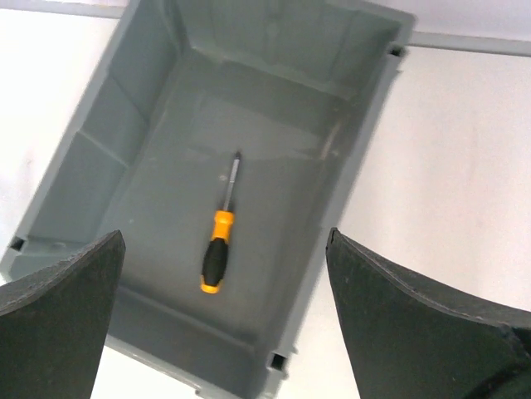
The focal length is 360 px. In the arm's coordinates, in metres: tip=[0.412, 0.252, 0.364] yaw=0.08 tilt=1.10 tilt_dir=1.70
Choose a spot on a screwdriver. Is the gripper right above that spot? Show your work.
Screwdriver: pixel (216, 253)
Spot straight below the gripper: (250, 262)
Offset right in the picture: about -0.043 m
Offset up in the picture: about 0.011 m
Picture right, in the arm's axes = (cos(yaw), sin(yaw)) = (cos(0.08), sin(0.08)) = (0.997, 0.080)
Picture up, in the arm's axes = (-sin(yaw), cos(yaw)) = (-0.080, 0.997)
Move = offset right * picture right + offset up * picture up = -0.043 * (0.997, 0.080) + 0.011 * (-0.080, 0.997) = (-0.044, 0.008) m
Target = tip + move = (0.412, 0.252) + (-0.044, 0.008) = (0.368, 0.260) m
Length of the move = sqrt((-0.044)^2 + 0.008^2) = 0.045 m
Lined up (within 0.02 m)? 0.045 >= 0.02, so no
